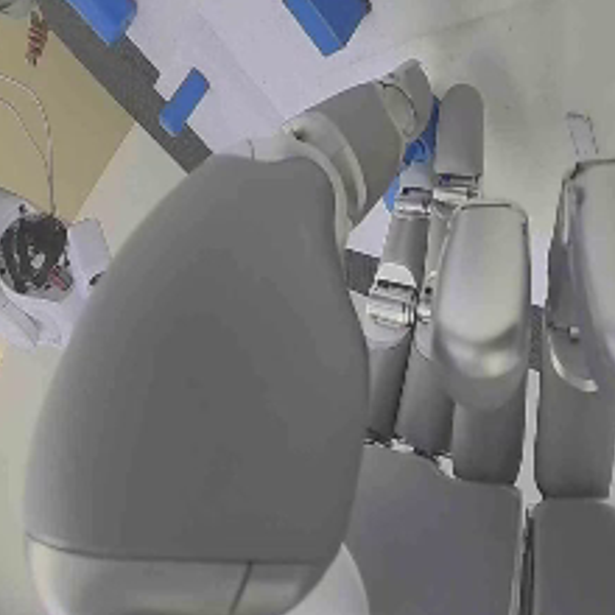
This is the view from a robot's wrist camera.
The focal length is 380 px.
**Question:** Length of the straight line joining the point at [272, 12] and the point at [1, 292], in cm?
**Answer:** roughly 35 cm

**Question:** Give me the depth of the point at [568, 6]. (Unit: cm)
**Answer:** roughly 7 cm

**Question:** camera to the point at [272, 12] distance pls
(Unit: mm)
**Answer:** roughly 141 mm

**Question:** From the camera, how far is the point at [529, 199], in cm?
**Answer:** roughly 14 cm

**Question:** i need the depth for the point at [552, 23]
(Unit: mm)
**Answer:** roughly 75 mm

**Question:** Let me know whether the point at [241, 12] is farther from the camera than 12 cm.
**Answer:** yes

